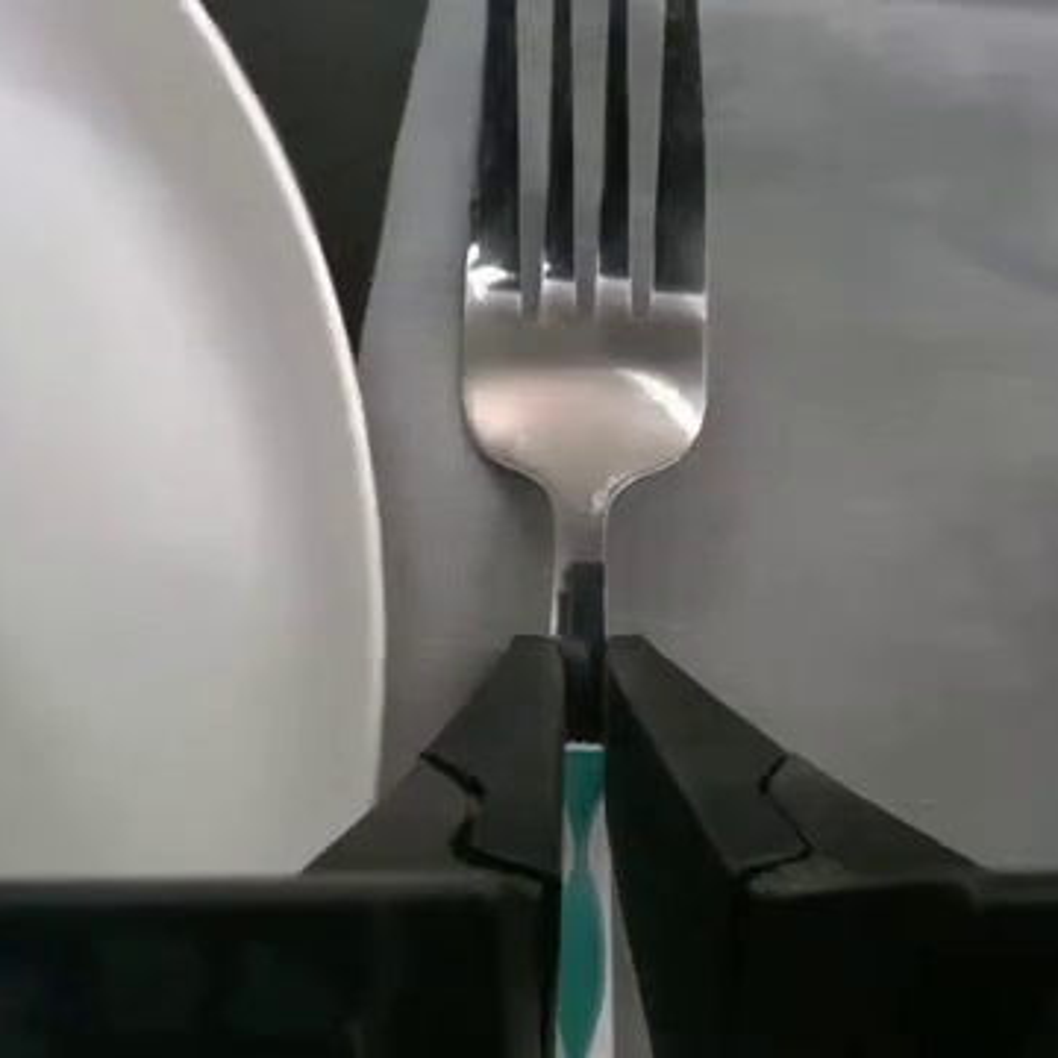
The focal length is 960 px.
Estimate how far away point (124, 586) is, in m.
0.12
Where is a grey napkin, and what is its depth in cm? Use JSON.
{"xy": [1044, 442], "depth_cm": 11.5}
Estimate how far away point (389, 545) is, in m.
0.12
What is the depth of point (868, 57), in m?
0.12
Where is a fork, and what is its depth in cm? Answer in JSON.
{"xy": [583, 280], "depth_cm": 11.6}
